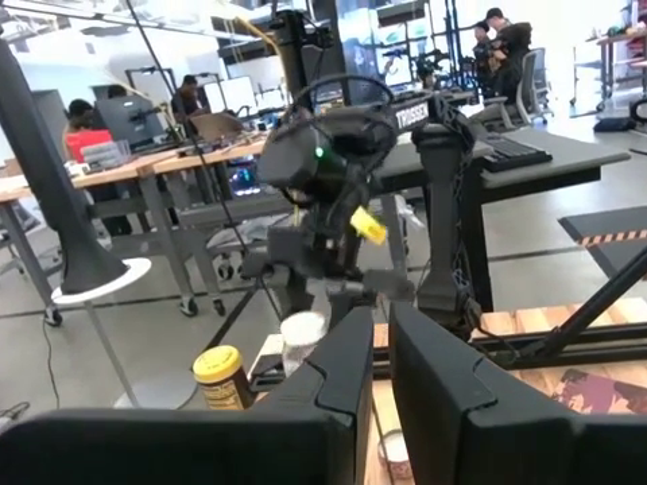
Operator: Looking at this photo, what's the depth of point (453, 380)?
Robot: 6.6cm
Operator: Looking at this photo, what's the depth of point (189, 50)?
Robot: 461.4cm
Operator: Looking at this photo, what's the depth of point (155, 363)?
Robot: 241.0cm
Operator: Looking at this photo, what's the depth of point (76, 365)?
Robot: 258.1cm
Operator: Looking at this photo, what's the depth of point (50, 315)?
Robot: 319.9cm
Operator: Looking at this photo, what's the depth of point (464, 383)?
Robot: 6.4cm
